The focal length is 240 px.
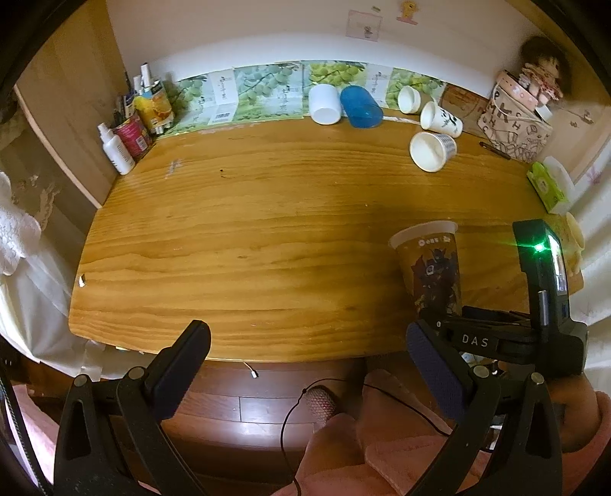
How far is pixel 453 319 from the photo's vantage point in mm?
156

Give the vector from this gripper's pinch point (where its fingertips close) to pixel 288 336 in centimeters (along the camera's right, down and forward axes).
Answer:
(-2.0, 5.6, 12.2)

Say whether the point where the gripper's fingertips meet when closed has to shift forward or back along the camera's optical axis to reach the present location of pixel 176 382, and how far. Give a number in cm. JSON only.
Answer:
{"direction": "back", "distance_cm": 5.9}

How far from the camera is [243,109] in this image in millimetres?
450

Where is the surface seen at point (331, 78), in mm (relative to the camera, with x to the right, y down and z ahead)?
(58, -410, 428)

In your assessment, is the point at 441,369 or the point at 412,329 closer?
the point at 441,369

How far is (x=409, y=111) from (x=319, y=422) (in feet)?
3.479

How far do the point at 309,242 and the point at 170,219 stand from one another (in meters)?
0.221

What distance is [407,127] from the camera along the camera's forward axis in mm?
432

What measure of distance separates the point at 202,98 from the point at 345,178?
422mm

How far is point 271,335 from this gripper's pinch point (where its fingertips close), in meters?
0.139

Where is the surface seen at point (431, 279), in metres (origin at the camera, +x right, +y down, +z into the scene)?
(0.129, 0.025, 0.219)

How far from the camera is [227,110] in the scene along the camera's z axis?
45.2 centimetres

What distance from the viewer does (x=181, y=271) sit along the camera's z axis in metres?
0.283

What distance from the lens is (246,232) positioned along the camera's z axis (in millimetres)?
309

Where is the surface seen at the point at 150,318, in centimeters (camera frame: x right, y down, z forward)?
(-20.6, 8.4, 25.3)

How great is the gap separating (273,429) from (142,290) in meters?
0.850

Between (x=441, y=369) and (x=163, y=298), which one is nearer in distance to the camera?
(x=441, y=369)

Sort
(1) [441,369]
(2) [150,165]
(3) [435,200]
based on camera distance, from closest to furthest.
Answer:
(1) [441,369]
(3) [435,200]
(2) [150,165]

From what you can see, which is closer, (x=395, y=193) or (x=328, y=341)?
(x=328, y=341)

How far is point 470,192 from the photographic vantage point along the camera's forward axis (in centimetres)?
35.4

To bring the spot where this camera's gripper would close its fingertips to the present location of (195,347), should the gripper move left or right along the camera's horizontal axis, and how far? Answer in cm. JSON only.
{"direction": "left", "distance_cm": 4.9}

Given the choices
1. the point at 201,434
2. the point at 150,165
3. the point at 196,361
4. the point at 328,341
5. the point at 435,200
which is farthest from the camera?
the point at 201,434

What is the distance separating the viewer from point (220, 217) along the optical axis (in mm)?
319

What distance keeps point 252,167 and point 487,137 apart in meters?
0.639

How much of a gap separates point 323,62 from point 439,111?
0.275m

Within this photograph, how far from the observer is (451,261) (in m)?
0.216
